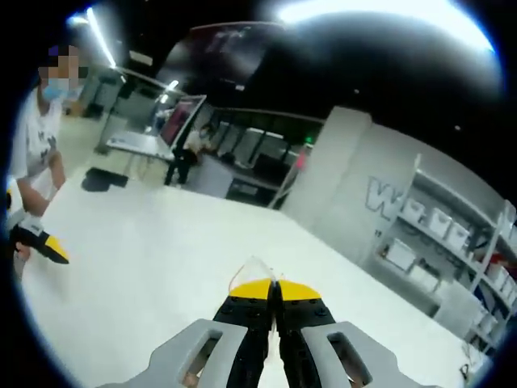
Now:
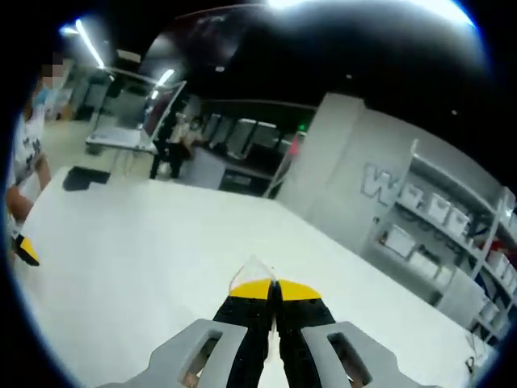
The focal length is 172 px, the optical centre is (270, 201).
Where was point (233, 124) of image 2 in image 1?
[241, 132]
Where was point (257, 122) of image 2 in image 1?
[265, 132]
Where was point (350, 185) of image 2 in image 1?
[354, 198]
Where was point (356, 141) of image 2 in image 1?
[362, 155]
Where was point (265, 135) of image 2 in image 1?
[272, 145]
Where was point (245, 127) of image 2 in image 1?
[253, 136]
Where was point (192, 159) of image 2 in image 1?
[199, 166]
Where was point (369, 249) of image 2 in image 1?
[371, 262]
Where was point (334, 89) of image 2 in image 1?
[341, 103]
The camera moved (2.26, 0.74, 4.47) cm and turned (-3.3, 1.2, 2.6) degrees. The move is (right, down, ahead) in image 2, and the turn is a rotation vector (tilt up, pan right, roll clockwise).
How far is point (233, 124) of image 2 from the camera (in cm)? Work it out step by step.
In image 1: (241, 132)
Lens distortion: too large to triangulate
Estimated depth ~ 430.6 cm
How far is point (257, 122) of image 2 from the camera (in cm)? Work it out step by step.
In image 1: (265, 132)
Lens distortion: too large to triangulate
Estimated depth ~ 387.2 cm
